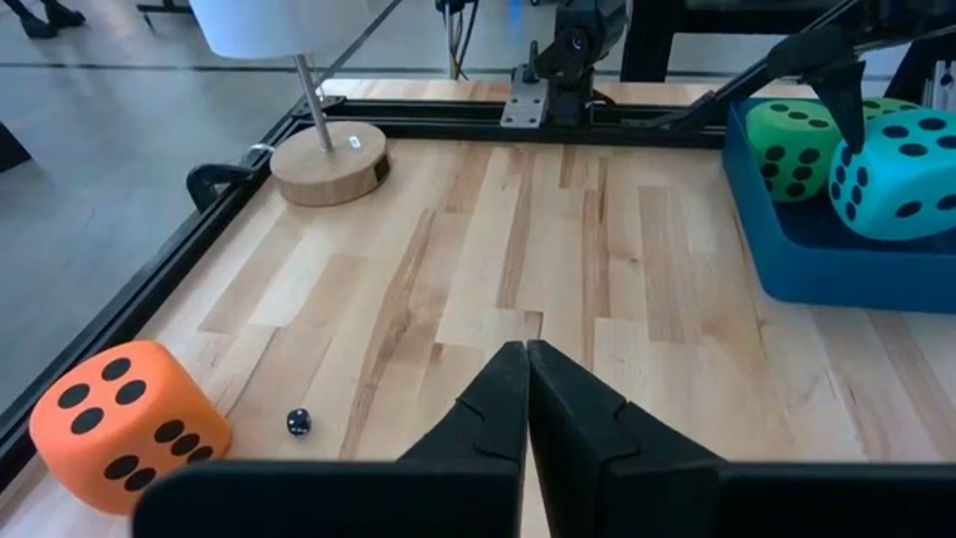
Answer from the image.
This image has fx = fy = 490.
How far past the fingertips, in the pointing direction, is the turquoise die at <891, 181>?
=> 27.5 centimeters
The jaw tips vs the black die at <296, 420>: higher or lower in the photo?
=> higher
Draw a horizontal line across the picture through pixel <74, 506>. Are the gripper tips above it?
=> yes
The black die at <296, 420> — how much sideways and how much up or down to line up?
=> 14.6 centimeters left, 16.5 centimeters down
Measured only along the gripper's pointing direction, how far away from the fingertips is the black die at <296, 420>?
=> 19.6 centimeters
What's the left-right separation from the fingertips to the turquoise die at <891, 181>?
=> 30.4 centimeters right
